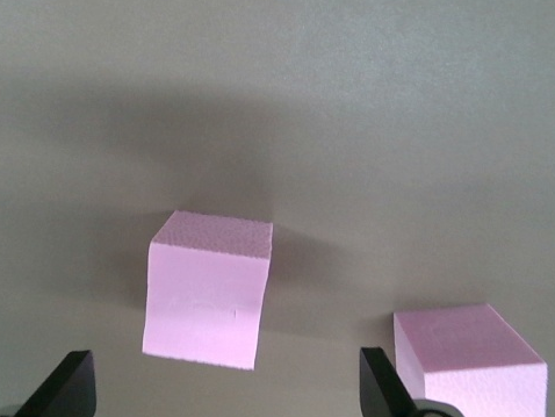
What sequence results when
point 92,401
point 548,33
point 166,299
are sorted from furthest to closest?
point 548,33
point 166,299
point 92,401

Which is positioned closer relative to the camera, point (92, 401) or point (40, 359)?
point (92, 401)

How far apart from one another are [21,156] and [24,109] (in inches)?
1.09

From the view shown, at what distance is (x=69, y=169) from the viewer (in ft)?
0.855

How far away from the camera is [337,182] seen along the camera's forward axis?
0.265 meters

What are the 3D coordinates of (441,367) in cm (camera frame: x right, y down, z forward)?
(8.3, 8.0, 23.2)

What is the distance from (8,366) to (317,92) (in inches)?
10.65

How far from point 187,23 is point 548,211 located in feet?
0.770

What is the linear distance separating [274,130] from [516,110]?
0.445ft

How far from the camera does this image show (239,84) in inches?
9.80

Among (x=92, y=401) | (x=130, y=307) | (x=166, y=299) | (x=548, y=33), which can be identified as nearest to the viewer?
(x=92, y=401)

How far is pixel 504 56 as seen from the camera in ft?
0.808

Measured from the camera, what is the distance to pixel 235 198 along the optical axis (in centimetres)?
26.7

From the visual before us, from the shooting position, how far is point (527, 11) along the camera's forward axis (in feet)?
0.788

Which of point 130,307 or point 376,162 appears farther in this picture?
point 130,307

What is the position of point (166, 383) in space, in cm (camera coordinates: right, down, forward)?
(-7.5, 11.7, 30.1)

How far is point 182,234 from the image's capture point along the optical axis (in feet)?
0.758

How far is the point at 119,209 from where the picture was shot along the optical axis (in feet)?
0.879

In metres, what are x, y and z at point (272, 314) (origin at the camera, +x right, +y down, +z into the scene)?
(-0.004, 0.067, 0.288)

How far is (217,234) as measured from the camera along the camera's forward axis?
239 millimetres

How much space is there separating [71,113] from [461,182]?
230 mm

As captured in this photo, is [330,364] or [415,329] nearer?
[415,329]

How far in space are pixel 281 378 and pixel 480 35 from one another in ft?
0.782
